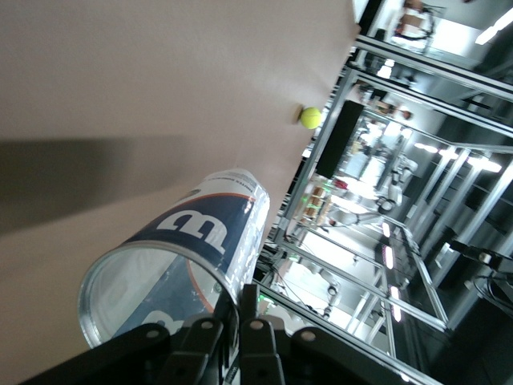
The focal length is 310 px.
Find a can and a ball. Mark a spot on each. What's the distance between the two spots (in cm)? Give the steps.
Can: at (195, 254), depth ≈ 14.6 cm
Ball: at (310, 115), depth ≈ 96.2 cm
Offset in the image plane ≈ 33.5 cm
Depth offset = 96.2 - 14.6 = 81.6 cm
Straight-line distance = √(offset in the image plane² + depth offset²) = √(33.5² + 81.6²) = 88.2 cm
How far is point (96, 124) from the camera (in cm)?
27.6
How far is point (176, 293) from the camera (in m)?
0.20
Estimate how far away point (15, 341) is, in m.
0.30
